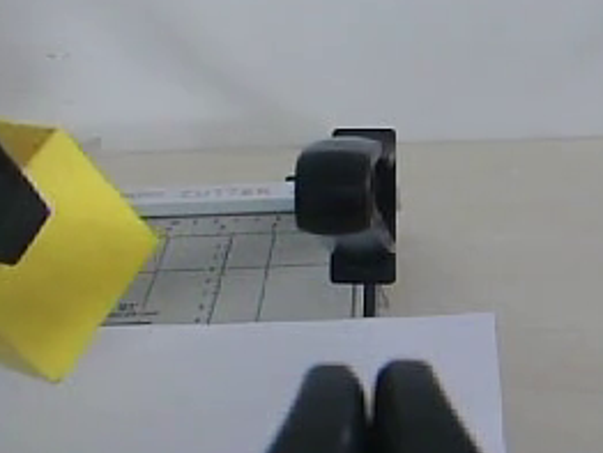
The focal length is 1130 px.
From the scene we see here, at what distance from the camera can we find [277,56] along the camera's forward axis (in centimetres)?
67.7

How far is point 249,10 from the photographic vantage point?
0.66 m

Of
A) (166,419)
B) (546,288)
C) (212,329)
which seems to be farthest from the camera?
(546,288)

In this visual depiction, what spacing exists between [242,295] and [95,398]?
8.1 cm

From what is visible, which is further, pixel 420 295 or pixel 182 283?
pixel 420 295

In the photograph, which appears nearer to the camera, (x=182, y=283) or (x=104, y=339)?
(x=104, y=339)

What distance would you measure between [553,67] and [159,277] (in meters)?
0.28

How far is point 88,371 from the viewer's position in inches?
17.84

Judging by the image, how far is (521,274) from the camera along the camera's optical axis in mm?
551

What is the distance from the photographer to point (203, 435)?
0.41m

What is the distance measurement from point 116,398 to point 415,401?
0.34 m

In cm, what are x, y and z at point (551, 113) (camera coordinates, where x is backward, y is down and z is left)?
(-67.5, -6.8, -15.1)

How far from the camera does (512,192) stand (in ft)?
2.06

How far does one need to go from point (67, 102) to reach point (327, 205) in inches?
19.11

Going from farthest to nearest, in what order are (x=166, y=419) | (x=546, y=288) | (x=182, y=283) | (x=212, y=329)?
(x=546, y=288), (x=182, y=283), (x=212, y=329), (x=166, y=419)

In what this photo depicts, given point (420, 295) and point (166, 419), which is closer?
point (166, 419)

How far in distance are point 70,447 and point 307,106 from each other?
0.33 meters

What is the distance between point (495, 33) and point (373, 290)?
0.24 m

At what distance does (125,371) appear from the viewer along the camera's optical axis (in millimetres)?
451

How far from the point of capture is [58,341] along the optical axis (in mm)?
369

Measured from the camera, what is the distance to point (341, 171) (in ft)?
0.84

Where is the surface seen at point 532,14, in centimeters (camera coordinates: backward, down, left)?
(-64.4, -12.3, -13.4)

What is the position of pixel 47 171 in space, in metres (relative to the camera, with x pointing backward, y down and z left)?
(-0.353, -0.017, 0.077)
